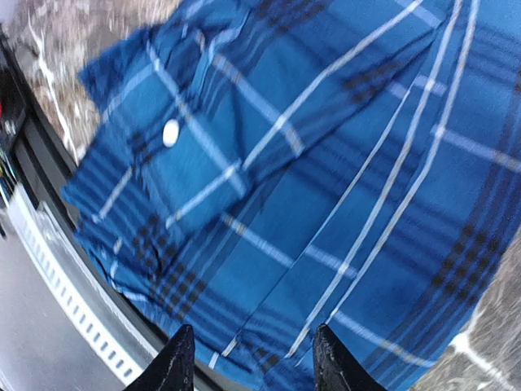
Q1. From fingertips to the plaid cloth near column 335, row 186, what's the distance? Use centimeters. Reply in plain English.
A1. 9.5cm away.

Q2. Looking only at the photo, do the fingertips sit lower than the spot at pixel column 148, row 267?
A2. Yes.

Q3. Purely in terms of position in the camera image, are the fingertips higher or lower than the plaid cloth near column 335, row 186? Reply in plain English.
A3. The fingertips are lower in the camera image.

